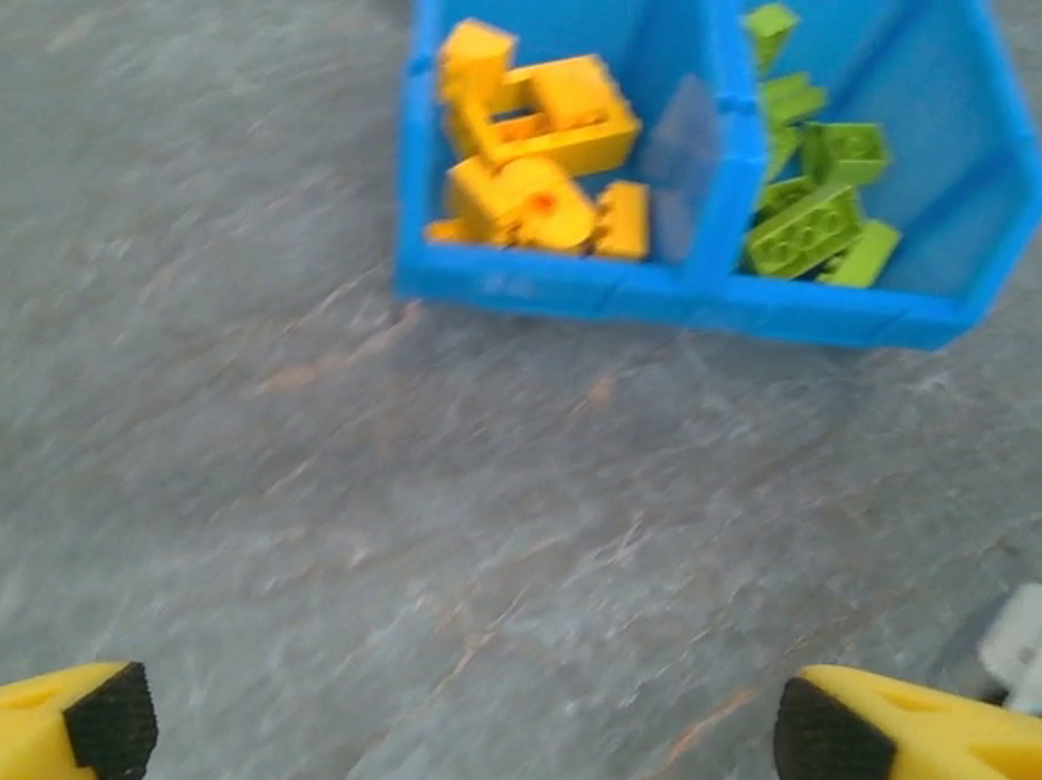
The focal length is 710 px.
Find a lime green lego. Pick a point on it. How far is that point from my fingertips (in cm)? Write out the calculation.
Where the fingertips would meet: pixel (464, 697), depth ≈ 9.4 cm
Lime green lego: pixel (799, 239), depth ≈ 40.1 cm
Forward = object depth − fingertip depth = 40.1 − 9.4 = 30.7 cm
Right of the fingertips ≈ 19.4 cm
Down from the fingertips ≈ -14.6 cm
Straight-line distance = √(forward² + right² + down²) = √(30.7² + 19.4² + (-14.6)²) = 39.1 cm
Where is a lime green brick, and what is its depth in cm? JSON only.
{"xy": [838, 152], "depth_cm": 43.4}
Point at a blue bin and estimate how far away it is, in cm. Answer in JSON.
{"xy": [916, 67], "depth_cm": 41.4}
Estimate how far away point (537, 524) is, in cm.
35.6
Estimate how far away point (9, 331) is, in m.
0.36
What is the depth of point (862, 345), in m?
0.39
